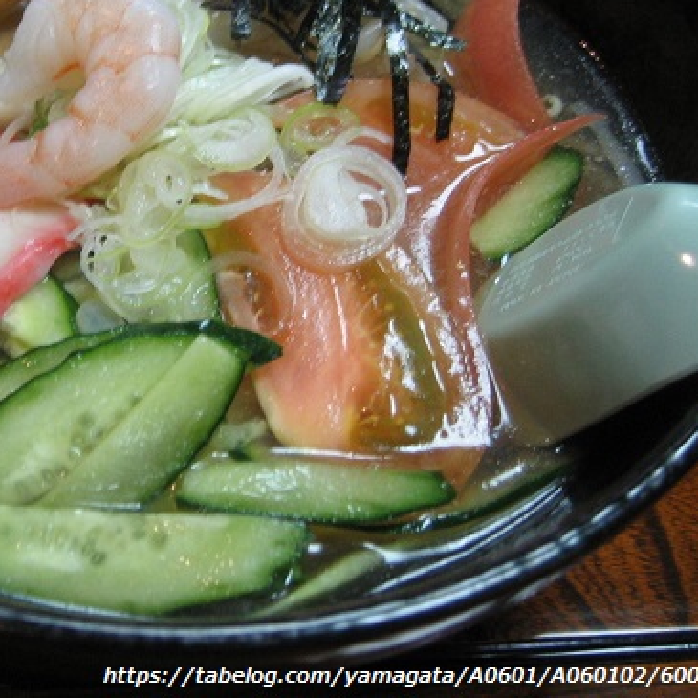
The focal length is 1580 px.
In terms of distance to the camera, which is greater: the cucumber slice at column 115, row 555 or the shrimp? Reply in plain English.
Seen from the camera, of the cucumber slice at column 115, row 555 and the shrimp the further one is the shrimp.
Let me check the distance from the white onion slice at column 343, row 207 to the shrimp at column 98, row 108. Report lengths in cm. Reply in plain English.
The segment joining the white onion slice at column 343, row 207 and the shrimp at column 98, row 108 has a length of 4.6 centimetres.
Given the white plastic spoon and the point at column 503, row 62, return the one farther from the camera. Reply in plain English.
Between the white plastic spoon and the point at column 503, row 62, the more distant from the lens is the point at column 503, row 62.
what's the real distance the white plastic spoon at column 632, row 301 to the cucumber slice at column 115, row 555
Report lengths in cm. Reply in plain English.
The distance separating the white plastic spoon at column 632, row 301 and the cucumber slice at column 115, row 555 is roughly 8.8 centimetres.
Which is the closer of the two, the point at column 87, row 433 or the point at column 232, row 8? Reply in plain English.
Of the point at column 87, row 433 and the point at column 232, row 8, the shallower in depth is the point at column 87, row 433.
